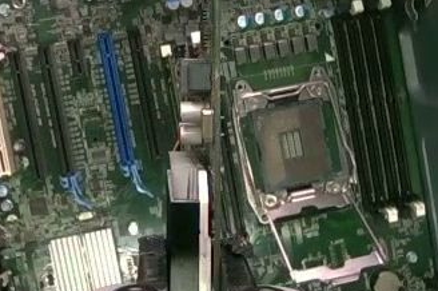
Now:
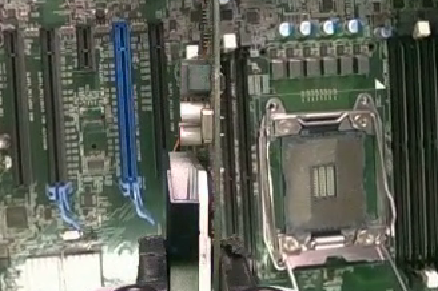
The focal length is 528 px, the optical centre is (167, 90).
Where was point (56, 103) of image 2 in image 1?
[59, 107]
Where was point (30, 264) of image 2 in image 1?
[54, 245]
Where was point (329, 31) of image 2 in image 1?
[279, 18]
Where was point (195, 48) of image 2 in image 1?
[168, 47]
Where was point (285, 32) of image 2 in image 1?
[242, 24]
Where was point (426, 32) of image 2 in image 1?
[361, 9]
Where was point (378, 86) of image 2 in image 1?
[328, 58]
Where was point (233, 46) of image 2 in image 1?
[198, 41]
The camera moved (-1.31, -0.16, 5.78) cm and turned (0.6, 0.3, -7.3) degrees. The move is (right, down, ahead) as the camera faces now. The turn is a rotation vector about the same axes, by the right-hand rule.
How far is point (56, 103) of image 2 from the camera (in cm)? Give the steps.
Match in image 1: (59, 107)
Lens distortion: small
Corrected for the turn = (59, 107) rotated by (-0.6, -0.3, 7.3) degrees = (54, 98)
Shift in y = 98 - 103 = -5 px, too small to triangulate
Depth by eye: about 30.5 cm
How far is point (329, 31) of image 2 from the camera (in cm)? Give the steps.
Match in image 1: (279, 18)
Lens distortion: small
Corrected for the turn = (279, 18) rotated by (-0.6, -0.3, 7.3) degrees = (284, 38)
Shift in x = 284 - 329 = -45 px
Pixels from centre = 284 - 167 = 117 px
Depth = (focal length * move right - pixels from centre * move ahead) / shift = (528 * (-1.31) - 117 * 5.78) / (-45) = (-691.68 - 676.26) / (-45) = -1367.94 / (-45) = 30.4 cm
